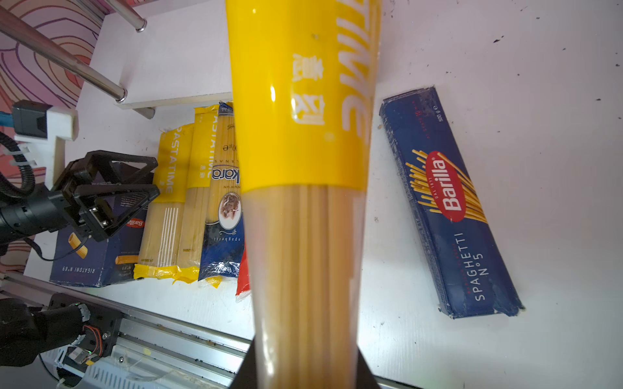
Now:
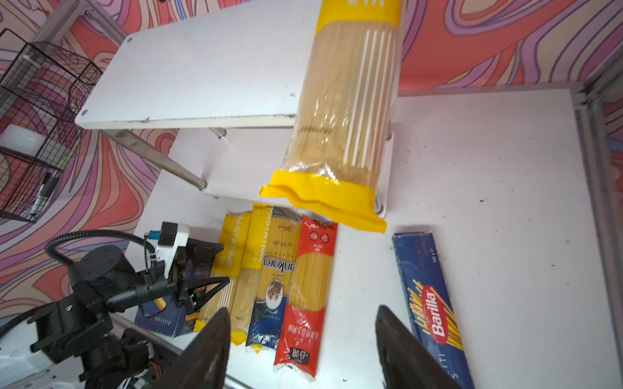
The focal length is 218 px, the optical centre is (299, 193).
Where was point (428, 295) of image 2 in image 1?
[435, 163]
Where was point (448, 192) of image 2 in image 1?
[450, 40]
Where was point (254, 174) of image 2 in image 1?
[187, 63]
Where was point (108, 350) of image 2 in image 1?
[1, 314]
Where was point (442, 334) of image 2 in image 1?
[458, 207]
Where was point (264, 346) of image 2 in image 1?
[224, 276]
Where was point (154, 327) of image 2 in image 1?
[74, 280]
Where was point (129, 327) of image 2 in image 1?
[58, 291]
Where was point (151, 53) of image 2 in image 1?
out of view
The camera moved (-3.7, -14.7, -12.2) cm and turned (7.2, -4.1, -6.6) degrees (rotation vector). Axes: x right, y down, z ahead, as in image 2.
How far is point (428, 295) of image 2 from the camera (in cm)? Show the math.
Same point in image 1: (435, 163)
Lens distortion: small, but non-square pixels can throw off triangulation
Depth ~ 37.9 cm
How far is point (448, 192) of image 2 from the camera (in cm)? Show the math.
Same point in image 1: (450, 40)
Lens distortion: small, but non-square pixels can throw off triangulation
Depth ~ 46.4 cm
